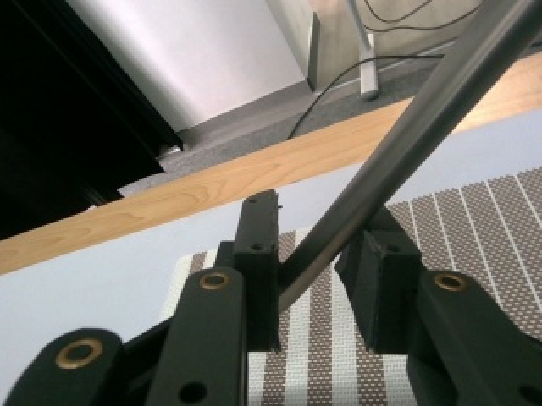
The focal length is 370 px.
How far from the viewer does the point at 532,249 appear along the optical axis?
0.151 metres

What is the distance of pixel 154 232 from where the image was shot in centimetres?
30.8

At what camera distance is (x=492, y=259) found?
0.157 metres

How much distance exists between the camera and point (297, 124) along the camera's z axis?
5.178 ft

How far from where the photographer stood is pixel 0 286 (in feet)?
1.272

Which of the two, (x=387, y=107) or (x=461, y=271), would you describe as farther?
(x=387, y=107)

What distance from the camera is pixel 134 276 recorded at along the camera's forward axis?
0.919 feet

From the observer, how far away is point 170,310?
23.5 centimetres

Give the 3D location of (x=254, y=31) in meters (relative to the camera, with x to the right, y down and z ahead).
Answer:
(-0.067, -0.721, 1.538)

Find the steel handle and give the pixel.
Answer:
(429, 109)

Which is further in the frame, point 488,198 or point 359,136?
point 359,136

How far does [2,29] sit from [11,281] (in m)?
1.070

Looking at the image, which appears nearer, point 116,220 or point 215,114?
point 116,220

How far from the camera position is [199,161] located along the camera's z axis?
1825mm

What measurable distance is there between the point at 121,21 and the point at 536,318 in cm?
183.3

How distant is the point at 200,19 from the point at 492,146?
1582mm

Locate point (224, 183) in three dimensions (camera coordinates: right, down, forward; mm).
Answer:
(-43, -18, 344)

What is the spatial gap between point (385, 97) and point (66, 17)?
1.336 metres
